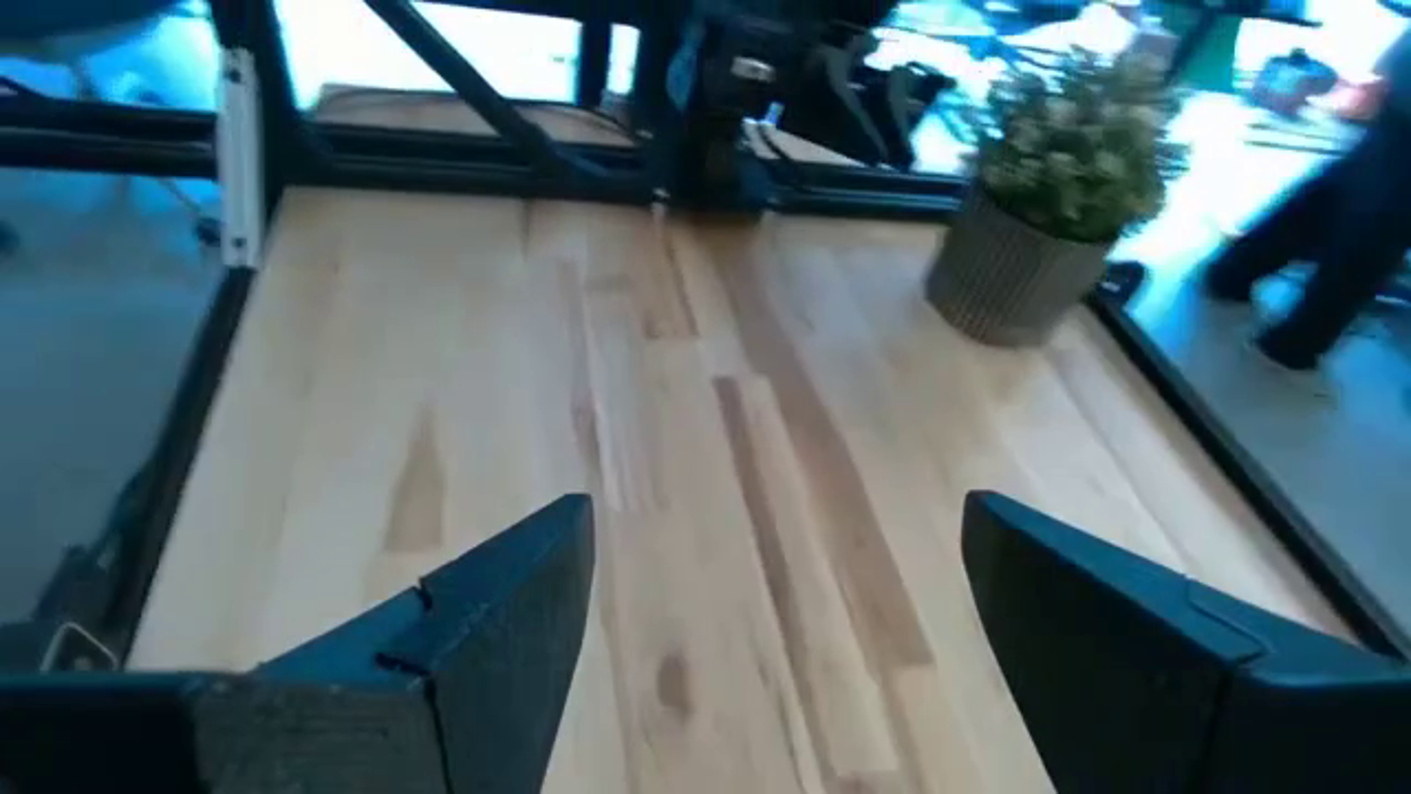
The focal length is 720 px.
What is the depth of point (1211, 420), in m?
0.604
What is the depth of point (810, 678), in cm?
39.0
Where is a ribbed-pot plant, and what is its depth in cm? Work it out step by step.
Position in the image: (1081, 157)
Opposite edges: (1015, 345), (1110, 58)
Size in the image = sqrt((1110 - 1015)**2 + (345 - 58)**2) = 302 px
True size ~ 23.1 cm
Distance from the camera = focal length * true size / size in the image = 720 * 23.1 / 302 = 55.1 cm
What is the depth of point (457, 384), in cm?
47.8
